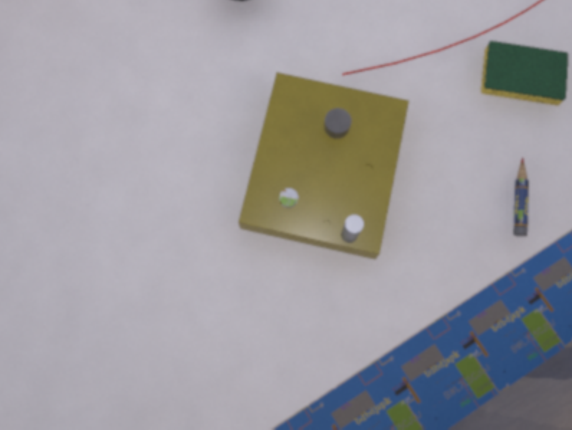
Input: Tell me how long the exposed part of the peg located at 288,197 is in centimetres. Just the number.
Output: 1.2
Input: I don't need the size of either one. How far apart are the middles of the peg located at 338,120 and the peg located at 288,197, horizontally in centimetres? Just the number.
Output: 11.8
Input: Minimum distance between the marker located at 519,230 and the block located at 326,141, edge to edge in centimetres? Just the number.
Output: 16.4
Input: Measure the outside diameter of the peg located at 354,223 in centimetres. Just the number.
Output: 2.2
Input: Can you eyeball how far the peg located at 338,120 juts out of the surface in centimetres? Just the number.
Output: 2.4
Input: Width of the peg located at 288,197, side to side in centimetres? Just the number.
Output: 2.3
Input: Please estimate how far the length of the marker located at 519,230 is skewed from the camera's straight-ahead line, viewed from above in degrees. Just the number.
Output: 7
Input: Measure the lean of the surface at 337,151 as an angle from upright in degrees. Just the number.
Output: 90
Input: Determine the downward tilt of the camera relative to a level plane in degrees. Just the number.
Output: 77
